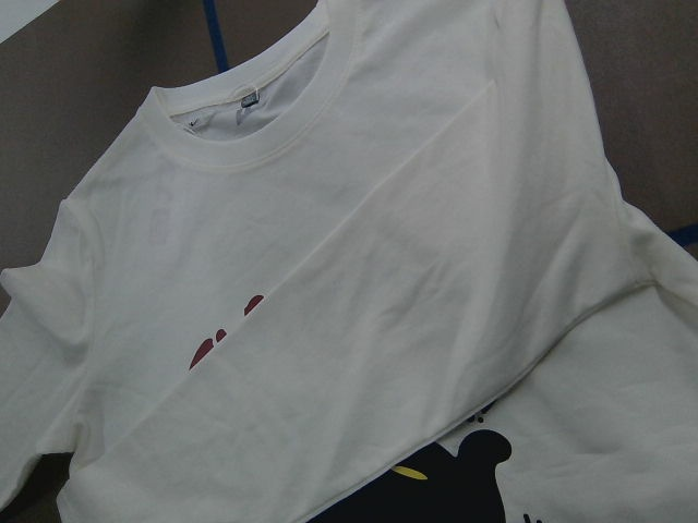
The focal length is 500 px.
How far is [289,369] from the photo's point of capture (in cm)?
34.2

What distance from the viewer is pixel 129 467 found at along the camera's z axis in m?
0.384

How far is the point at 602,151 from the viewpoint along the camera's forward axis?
0.919 ft

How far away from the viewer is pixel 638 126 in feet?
0.925

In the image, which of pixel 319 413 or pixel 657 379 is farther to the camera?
pixel 319 413

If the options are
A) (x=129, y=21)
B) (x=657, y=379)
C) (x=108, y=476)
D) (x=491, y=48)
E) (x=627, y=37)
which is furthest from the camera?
(x=129, y=21)

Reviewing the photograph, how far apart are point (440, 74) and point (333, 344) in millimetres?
191

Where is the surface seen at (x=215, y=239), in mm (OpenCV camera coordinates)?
(-102, -16, 382)

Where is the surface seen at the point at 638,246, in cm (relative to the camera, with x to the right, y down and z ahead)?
(15.1, -0.7, 26.4)

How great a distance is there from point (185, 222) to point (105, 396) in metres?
0.154

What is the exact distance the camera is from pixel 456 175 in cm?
31.6

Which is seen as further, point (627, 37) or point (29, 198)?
point (29, 198)

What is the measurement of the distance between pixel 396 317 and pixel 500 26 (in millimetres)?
195

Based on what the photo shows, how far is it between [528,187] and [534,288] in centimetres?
5.8

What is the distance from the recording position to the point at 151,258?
40.3cm

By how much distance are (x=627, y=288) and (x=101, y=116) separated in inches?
17.04

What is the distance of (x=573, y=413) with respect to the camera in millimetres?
273

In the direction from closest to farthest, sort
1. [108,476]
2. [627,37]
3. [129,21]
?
1. [627,37]
2. [108,476]
3. [129,21]

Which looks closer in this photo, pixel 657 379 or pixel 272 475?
pixel 657 379

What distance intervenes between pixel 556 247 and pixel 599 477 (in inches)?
4.89

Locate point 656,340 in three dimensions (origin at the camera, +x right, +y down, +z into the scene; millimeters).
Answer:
(160, 42, 264)

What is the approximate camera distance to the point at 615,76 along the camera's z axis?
290 mm

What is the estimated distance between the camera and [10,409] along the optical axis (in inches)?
17.50
